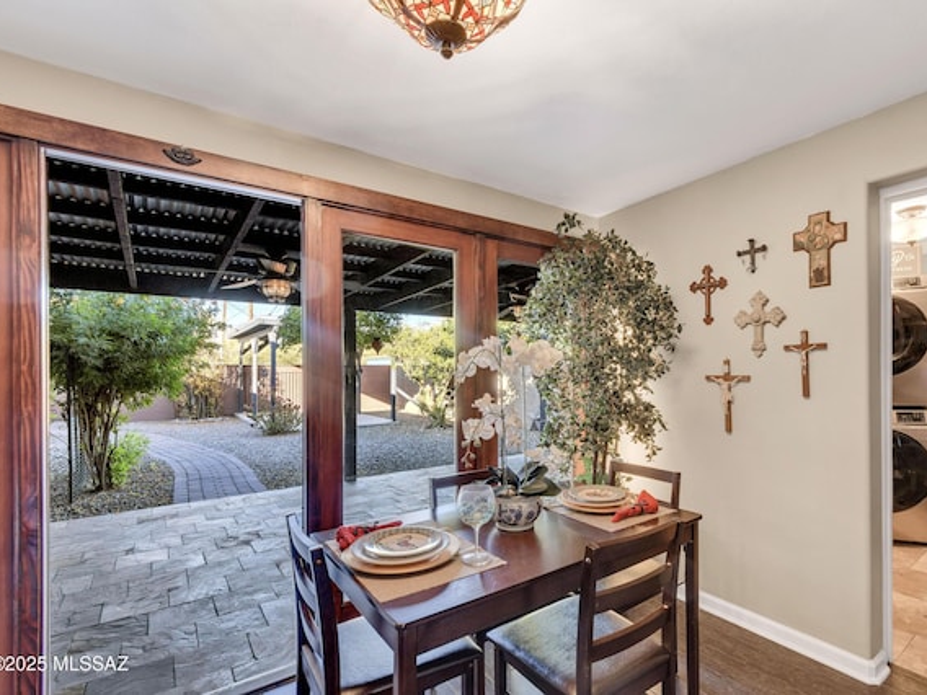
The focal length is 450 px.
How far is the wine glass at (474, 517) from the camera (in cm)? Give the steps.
Edge pixels: (476, 482), (476, 567)
True size: about 30.2 cm
Size in the image = 567 - 482 = 85 px
Distance from the camera = focal length * true size / size in the image = 450 * 30.2 / 85 = 159.9 cm
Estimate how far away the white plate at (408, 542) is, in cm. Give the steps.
Edge pixels: (360, 547), (444, 536)
True size: about 28.7 cm
Size in the image = sqrt((444 - 360)^2 + (547 - 536)^2) = 85 px
Distance from the camera = focal length * true size / size in the image = 450 * 28.7 / 85 = 151.9 cm
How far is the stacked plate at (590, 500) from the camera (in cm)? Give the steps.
Edge pixels: (559, 499), (630, 499)
True size: about 31.8 cm
Size in the image = 630 - 559 = 71 px
Distance from the camera = focal length * true size / size in the image = 450 * 31.8 / 71 = 201.5 cm
